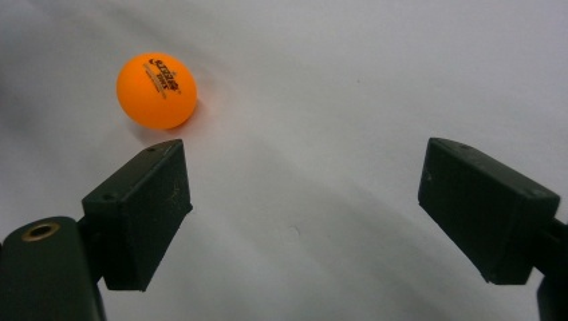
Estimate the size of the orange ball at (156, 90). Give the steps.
Actual size ≈ 3.7 cm
Edge pixels: (156, 52), (156, 127)
Size in the image = 127 − 52 = 75 px
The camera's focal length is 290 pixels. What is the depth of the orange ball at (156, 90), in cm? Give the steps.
Distance from the camera = focal length × actual size ÷ size in the image = 290 × 3.7 ÷ 75 = 14.3 cm
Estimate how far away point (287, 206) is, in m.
0.136
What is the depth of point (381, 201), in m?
0.129
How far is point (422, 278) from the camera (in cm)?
11.2
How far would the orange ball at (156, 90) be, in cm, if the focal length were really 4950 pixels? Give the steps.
Distance from the camera = focal length × actual size ÷ size in the image = 4950 × 3.7 ÷ 75 = 244.2 cm
